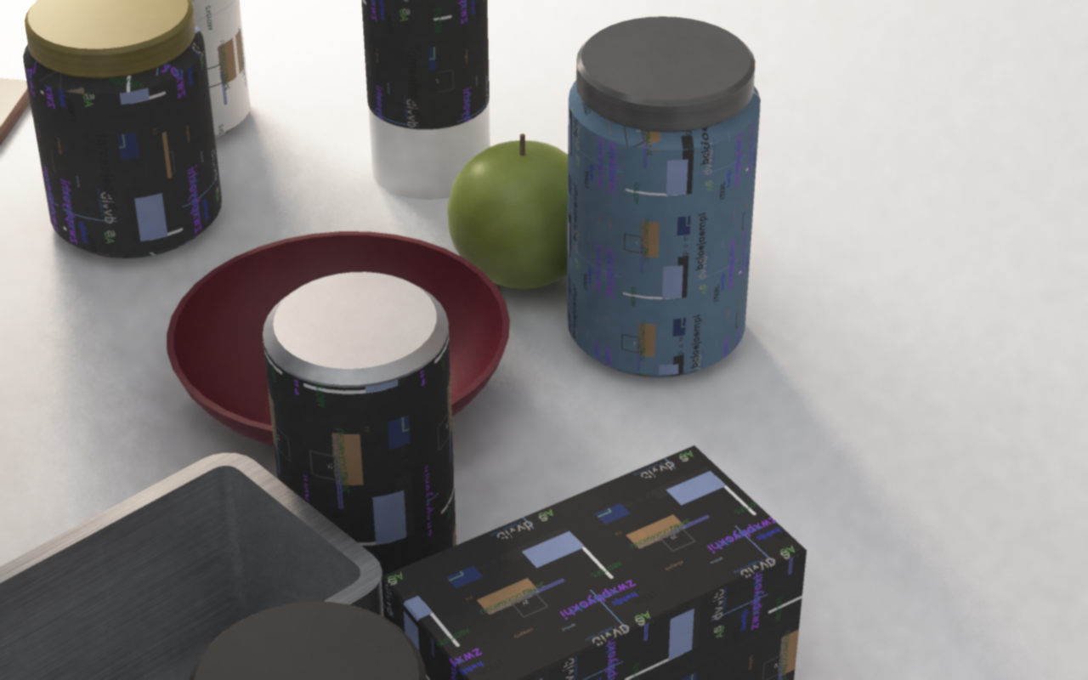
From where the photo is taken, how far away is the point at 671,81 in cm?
84.3

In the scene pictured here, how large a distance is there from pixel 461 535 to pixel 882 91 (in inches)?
16.07

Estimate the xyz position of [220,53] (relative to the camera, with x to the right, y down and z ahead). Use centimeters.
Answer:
(-16.1, -14.3, 104.4)

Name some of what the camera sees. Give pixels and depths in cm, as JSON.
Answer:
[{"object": "jar", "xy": [660, 195], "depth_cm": 85.2}]

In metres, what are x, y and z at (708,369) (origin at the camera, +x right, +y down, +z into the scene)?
(0.072, 0.013, 0.921)

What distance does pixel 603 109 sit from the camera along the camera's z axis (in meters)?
0.84

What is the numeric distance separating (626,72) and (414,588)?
0.26 meters

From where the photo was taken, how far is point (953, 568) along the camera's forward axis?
0.82 metres

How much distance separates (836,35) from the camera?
1162 mm

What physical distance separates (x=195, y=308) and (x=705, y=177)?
0.754 feet

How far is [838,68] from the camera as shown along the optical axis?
3.715ft

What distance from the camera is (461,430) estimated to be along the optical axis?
0.89m

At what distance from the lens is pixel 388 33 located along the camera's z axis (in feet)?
3.21

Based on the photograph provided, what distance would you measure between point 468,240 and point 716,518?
26.0 cm

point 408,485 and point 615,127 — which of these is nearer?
point 408,485

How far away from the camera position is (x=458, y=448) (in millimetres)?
878

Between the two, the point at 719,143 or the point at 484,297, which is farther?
the point at 484,297

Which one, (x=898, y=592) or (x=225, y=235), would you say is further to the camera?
(x=225, y=235)
